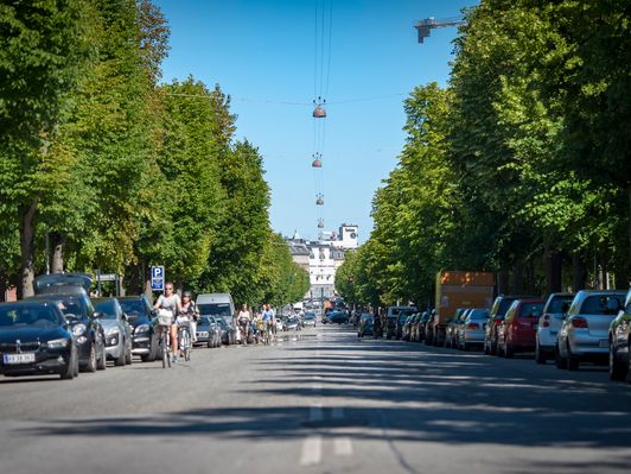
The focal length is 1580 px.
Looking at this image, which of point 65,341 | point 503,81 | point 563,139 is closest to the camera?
point 65,341

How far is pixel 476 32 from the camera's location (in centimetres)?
6213

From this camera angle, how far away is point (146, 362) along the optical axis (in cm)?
4218

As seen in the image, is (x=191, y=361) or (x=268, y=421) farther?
(x=191, y=361)

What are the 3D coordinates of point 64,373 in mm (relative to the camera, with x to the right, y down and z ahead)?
(-4600, 2501, 29043)

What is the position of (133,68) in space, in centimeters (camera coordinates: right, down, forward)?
(-680, -629, 5912)

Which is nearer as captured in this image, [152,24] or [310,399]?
[310,399]

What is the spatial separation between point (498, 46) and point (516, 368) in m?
25.5

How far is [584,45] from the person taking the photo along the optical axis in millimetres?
33692

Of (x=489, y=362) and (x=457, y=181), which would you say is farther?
(x=457, y=181)

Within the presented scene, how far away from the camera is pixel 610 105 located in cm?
3350

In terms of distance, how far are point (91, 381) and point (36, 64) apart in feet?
19.2

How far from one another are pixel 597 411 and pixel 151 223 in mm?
52376

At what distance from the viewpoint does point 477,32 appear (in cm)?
6166

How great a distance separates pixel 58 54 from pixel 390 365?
32.4ft

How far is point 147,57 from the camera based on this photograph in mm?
70119

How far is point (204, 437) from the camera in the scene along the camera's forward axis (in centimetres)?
1401

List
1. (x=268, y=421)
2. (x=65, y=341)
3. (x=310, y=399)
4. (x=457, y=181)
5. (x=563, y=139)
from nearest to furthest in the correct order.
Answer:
(x=268, y=421), (x=310, y=399), (x=65, y=341), (x=563, y=139), (x=457, y=181)

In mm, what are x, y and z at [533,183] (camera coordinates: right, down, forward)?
(7017, -1721, 51068)

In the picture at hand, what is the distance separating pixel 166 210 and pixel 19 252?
1641 centimetres

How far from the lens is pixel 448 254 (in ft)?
249

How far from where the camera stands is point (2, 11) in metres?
28.2

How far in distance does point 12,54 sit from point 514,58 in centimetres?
2995
